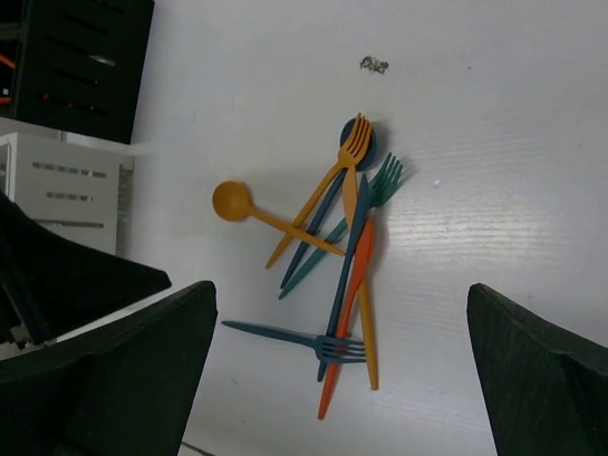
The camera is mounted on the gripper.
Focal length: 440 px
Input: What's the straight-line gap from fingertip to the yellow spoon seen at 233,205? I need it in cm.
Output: 33.0 cm
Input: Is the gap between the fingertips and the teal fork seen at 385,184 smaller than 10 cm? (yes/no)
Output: no
